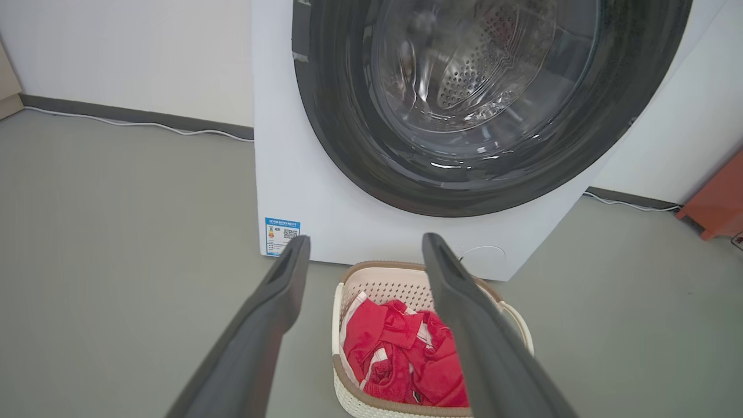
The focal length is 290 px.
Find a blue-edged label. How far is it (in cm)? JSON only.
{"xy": [282, 230], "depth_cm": 55.7}
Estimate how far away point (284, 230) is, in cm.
55.8
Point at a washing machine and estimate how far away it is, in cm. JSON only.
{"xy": [447, 108], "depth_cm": 44.3}
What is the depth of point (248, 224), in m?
0.658
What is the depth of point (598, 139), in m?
0.421
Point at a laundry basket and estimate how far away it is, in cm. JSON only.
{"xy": [390, 280], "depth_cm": 52.8}
